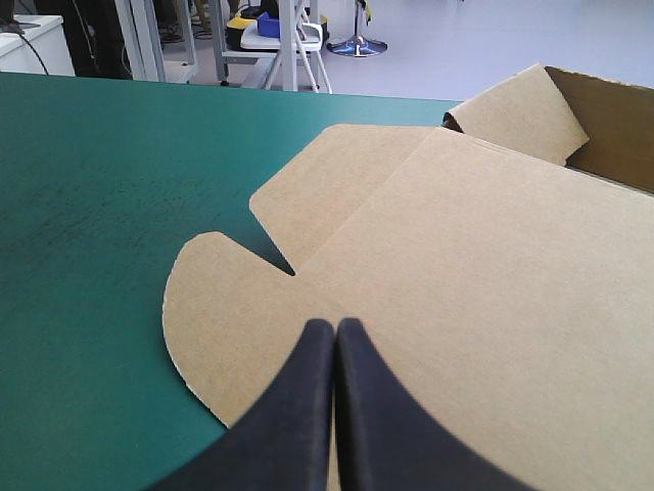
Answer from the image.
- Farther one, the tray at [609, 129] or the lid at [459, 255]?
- That would be the tray.
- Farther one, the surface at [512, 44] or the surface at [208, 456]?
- That would be the surface at [512, 44].
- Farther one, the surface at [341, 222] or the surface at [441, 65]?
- That would be the surface at [441, 65].
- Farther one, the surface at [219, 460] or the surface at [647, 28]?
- That would be the surface at [647, 28].
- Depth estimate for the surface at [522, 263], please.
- That's 32.4 cm.
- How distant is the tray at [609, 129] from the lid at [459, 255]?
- Roughly 29.3 cm in a straight line.
